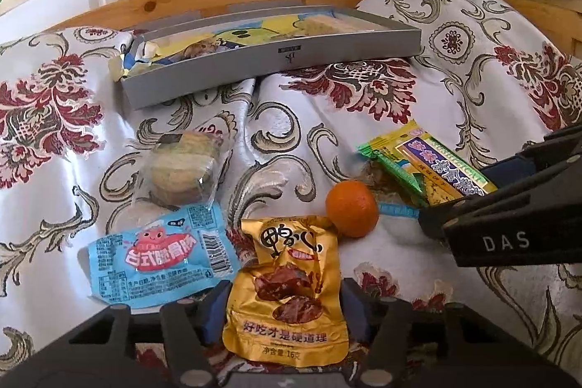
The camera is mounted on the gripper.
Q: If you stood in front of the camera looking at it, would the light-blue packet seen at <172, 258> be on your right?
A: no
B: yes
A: B
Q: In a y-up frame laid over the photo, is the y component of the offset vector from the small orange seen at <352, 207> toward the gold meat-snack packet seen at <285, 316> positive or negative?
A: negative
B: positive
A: A
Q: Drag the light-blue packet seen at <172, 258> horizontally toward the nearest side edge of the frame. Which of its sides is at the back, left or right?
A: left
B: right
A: B
